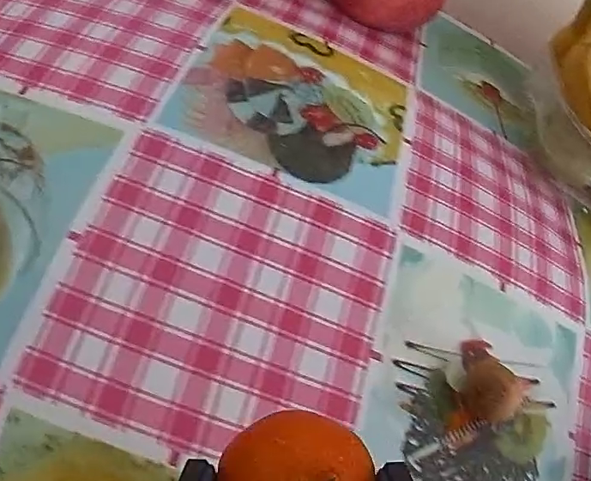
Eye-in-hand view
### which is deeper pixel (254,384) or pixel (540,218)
Pixel (540,218).

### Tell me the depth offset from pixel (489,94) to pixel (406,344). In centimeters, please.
Around -13.6 centimeters.

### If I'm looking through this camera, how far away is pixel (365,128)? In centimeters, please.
Around 26.9 centimeters.

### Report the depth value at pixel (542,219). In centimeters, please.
Around 28.8 centimeters.

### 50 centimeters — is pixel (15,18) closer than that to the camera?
Yes.

